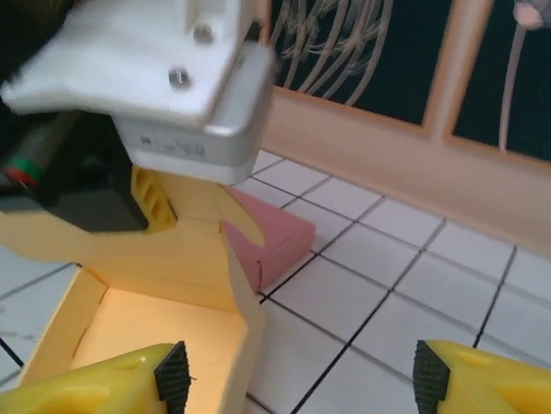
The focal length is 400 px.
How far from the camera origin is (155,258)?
26.3cm

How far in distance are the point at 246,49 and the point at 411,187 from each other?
56.7cm

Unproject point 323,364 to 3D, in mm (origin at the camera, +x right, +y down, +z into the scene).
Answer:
(44, 143, 360)

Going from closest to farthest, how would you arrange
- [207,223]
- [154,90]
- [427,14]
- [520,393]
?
[520,393]
[154,90]
[207,223]
[427,14]

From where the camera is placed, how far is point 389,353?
1.224 ft

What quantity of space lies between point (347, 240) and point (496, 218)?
234 mm

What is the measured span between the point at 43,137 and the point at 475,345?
1.337 feet

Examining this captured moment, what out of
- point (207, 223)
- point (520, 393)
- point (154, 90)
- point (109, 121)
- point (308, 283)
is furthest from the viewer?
point (308, 283)

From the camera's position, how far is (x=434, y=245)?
52.8 cm

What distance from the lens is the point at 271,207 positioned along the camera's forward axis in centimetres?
50.3

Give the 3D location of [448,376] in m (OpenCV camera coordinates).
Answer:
(0.032, 0.031, 0.072)

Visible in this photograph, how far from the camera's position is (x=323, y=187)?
0.648m

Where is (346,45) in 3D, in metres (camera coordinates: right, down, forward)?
(0.112, -0.253, 0.629)

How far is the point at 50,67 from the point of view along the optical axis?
12.3 cm

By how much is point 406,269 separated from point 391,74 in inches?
11.80

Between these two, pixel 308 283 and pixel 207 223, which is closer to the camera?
pixel 207 223

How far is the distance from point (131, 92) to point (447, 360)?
0.100 m

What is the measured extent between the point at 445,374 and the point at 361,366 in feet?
1.020

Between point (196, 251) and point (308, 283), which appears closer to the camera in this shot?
point (196, 251)

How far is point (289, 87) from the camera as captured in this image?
0.723m

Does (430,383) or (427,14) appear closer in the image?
(430,383)

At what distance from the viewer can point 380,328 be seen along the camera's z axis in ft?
1.308

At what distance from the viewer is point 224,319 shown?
1.040 feet
